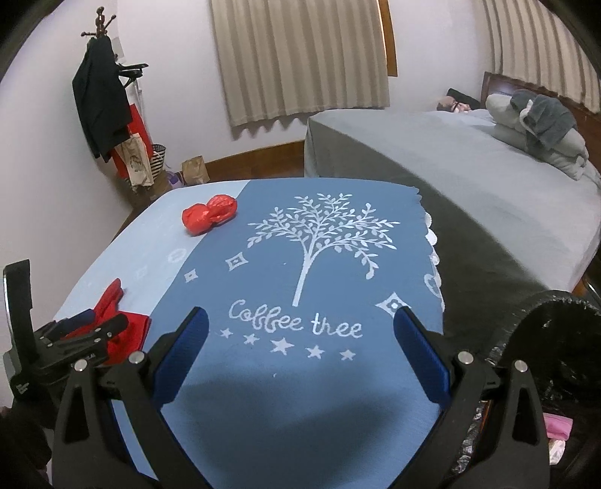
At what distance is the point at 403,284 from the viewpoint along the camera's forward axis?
221 millimetres

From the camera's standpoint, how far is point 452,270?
0.504 metres

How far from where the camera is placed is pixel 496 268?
0.347 m

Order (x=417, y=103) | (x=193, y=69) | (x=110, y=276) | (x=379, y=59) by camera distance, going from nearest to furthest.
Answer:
1. (x=110, y=276)
2. (x=193, y=69)
3. (x=379, y=59)
4. (x=417, y=103)

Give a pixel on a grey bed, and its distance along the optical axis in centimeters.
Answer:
(488, 181), 47.2 centimeters

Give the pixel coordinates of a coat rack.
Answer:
[100, 22]

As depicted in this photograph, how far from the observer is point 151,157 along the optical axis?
119.5 centimetres

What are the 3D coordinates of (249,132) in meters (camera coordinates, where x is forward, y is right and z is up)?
(1.875, -0.481, 1.046)

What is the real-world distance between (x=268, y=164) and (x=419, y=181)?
1.734 meters

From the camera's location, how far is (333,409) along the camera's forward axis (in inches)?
5.51

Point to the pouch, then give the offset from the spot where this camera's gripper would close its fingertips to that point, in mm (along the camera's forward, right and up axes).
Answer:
[132,327], offset (74, -200, -57)

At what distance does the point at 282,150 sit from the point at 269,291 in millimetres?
2023

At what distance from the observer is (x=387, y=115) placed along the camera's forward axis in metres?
1.235

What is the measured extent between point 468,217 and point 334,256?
1.234 feet

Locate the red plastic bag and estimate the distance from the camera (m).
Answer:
(209,214), 0.331 m

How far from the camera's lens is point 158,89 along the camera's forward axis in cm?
135.9

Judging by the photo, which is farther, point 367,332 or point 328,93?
point 328,93

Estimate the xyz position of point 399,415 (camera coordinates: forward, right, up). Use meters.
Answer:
(0.126, 0.072, -0.124)

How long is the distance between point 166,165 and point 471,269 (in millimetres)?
2348

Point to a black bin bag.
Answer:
(556, 339)

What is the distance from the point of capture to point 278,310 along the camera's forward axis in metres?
0.218

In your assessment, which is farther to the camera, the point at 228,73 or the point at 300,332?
the point at 228,73
